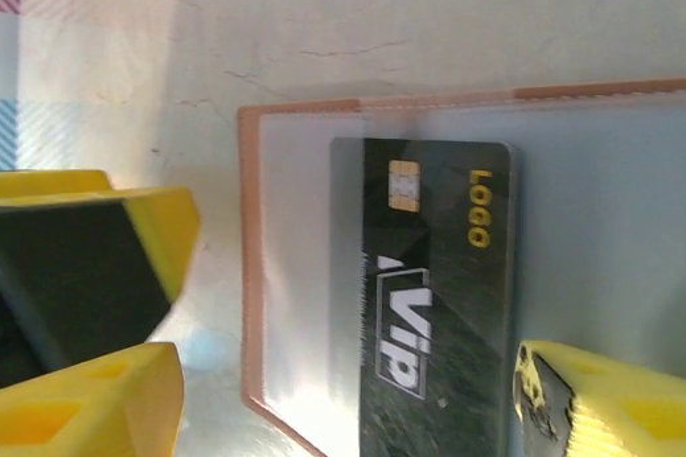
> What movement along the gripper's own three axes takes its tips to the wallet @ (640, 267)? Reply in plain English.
Roughly 5.2 cm right, 1.7 cm up and 0.7 cm forward.
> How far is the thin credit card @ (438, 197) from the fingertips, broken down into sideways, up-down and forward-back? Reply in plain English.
Shift 2.0 cm right, 1.8 cm up and 3.1 cm forward.
